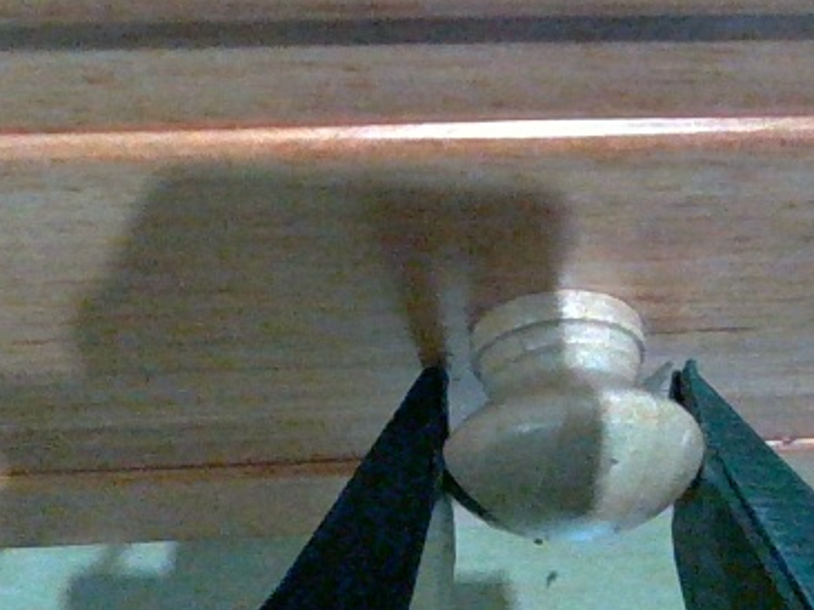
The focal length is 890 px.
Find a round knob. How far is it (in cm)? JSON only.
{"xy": [568, 435], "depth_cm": 7.5}
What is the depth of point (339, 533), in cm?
7.2
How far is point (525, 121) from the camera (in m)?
0.065
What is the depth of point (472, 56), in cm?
6.0
